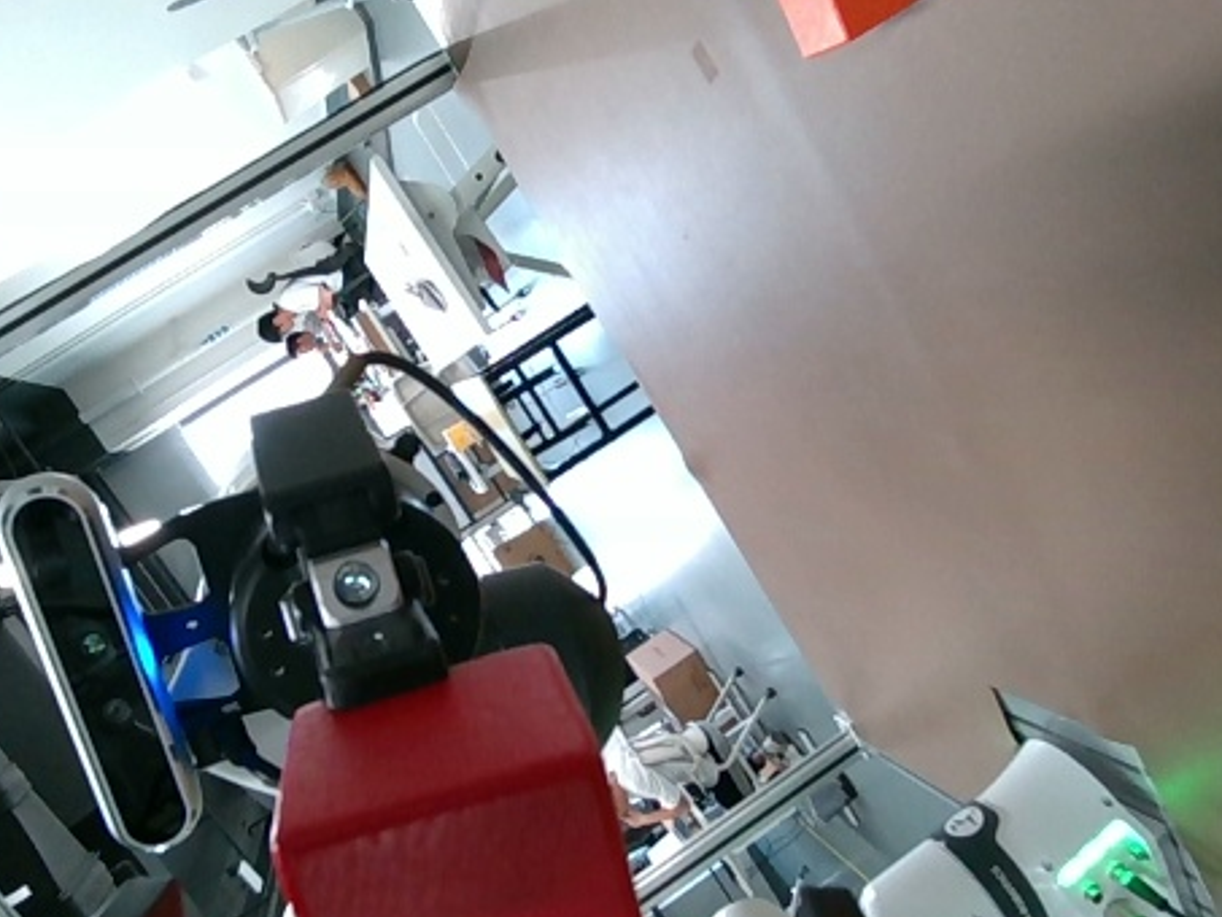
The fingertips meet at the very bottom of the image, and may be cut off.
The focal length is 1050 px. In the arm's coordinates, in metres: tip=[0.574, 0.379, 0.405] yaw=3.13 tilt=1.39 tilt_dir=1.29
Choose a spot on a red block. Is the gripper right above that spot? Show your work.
Red block: at (451, 869)
Going straight down, the gripper lands: right of the picture
Offset right in the picture ≈ -0.009 m
Offset up in the picture ≈ -0.009 m
Picture right, in the arm's axes = (cos(yaw), sin(yaw)) = (cos(3.13), sin(3.13)) = (-1.000, 0.012)
Picture up, in the arm's axes = (-sin(yaw), cos(yaw)) = (-0.012, -1.000)
Move = offset right · picture right + offset up · picture up = -0.009 · (-1.000, 0.012) + (-0.009) · (-0.012, -1.000) = (0.009, 0.009) m
New position = tip + move = (0.574, 0.379) + (0.009, 0.009) = (0.583, 0.388) m
Distance to move = √(0.009² + 0.009²) = 0.013 m
Lined up (within 0.02 m)? 0.013 < 0.02, so yes
